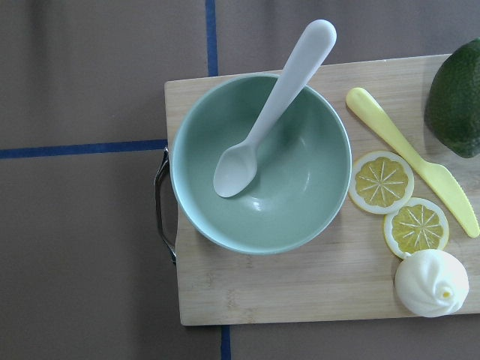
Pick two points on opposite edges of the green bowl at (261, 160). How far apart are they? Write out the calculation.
True size ~ 13.5 cm
Opposite edges: (177, 133), (344, 196)
Size in the image = sqrt((344 - 177)**2 + (196 - 133)**2) = 178 px
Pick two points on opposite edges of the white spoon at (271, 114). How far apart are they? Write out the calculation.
True size ~ 16.1 cm
Opposite edges: (219, 194), (331, 24)
Size in the image = sqrt((331 - 219)**2 + (194 - 24)**2) = 204 px
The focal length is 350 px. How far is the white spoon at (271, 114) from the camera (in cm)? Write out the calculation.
Distance = focal length * true size / size in the image = 350 * 16.1 / 204 = 27.6 cm
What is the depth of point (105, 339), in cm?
36.1
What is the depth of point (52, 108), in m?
0.366
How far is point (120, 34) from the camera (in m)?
0.361
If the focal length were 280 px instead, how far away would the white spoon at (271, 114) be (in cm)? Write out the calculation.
Distance = focal length * true size / size in the image = 280 * 16.1 / 204 = 22.1 cm
